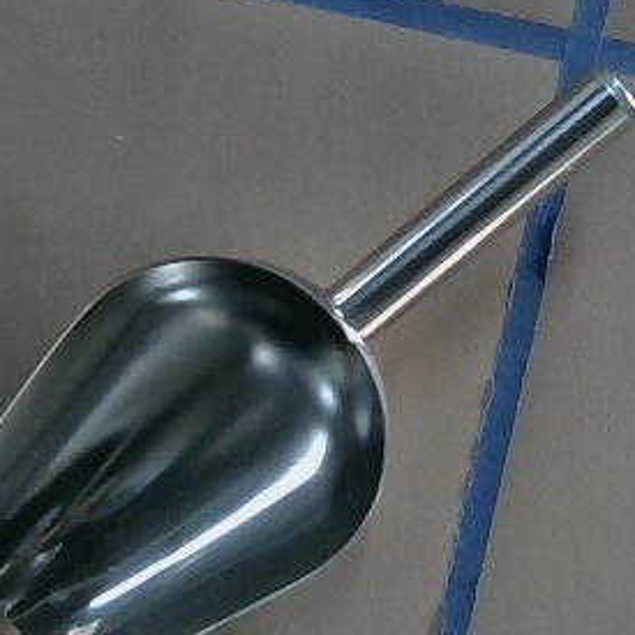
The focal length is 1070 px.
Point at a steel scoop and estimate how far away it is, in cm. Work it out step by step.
Location: (190, 474)
Endpoints: (3, 614), (616, 76)
Apparent span = sqrt((616 - 3)**2 + (614 - 76)**2) = 816 px
Real span ~ 23.5 cm
Depth = focal length * real span / apparent span = 1070 * 23.5 / 816 = 30.8 cm
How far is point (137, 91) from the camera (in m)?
0.328
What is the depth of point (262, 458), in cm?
30.0
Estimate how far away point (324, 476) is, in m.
0.300
